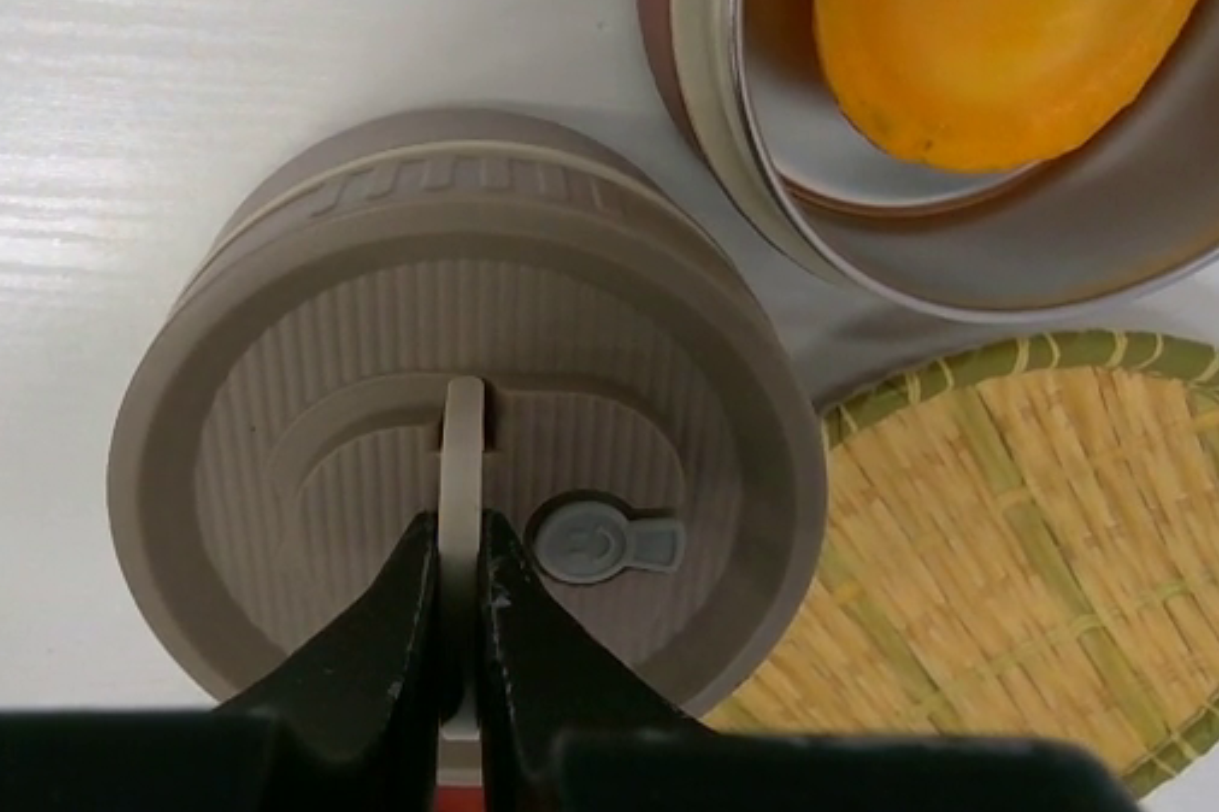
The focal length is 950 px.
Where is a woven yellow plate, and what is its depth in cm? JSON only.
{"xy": [1037, 569], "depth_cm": 24.4}
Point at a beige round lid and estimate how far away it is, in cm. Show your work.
Location: (425, 251)
Endpoints: (126, 397), (812, 418)
Span in pixels = √((812 - 126)² + (418 - 397)²) = 686 px
Actual span ≈ 10.3 cm
Distance = focal length × actual span / span in pixels = 950 × 10.3 / 686 = 14.3 cm
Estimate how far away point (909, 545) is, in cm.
23.5
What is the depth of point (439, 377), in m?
0.142
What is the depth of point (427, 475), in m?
0.145
